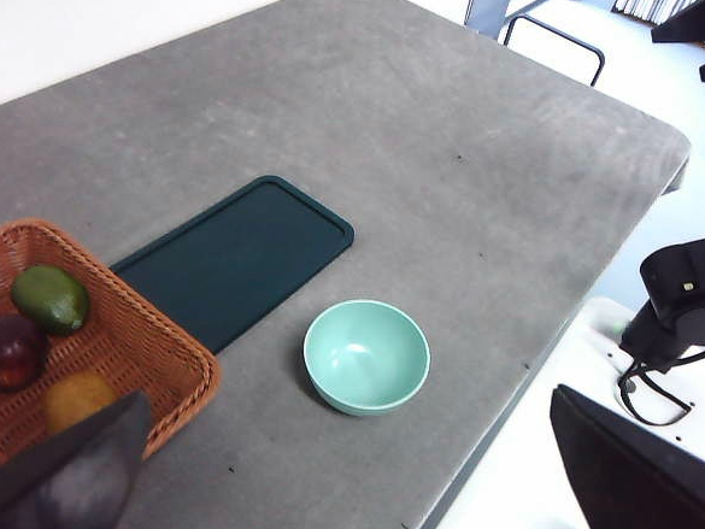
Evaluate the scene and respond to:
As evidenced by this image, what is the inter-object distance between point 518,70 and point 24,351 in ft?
2.999

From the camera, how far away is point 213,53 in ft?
3.074

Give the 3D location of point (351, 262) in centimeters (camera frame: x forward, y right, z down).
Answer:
(66.1, -0.1, -0.3)

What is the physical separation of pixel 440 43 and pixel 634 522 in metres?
1.072

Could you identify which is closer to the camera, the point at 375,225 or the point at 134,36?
the point at 375,225

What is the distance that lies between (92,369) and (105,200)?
248 millimetres

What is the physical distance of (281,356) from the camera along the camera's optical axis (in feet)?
1.854

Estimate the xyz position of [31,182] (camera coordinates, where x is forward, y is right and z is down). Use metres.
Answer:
(0.687, -0.399, -0.102)

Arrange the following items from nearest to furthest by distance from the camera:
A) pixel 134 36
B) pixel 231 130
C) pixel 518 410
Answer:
pixel 518 410 → pixel 231 130 → pixel 134 36

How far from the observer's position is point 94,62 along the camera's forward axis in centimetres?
86.6

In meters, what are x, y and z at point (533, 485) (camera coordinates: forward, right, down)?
(0.511, 0.169, 0.206)

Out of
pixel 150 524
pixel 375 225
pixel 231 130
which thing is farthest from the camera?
pixel 231 130

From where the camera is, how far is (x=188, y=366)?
48.9 centimetres

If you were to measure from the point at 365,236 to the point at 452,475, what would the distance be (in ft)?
1.009

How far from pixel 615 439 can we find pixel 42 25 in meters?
0.901

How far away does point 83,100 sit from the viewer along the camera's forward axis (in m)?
0.808

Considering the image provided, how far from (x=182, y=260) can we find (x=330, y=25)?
632mm

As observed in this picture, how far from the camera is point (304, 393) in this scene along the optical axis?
541 millimetres

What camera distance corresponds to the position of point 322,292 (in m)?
0.627

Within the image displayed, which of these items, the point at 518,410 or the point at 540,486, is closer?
the point at 540,486

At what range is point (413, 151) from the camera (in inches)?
32.40

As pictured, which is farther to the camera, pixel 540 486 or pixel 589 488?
pixel 540 486

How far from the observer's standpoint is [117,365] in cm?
52.7
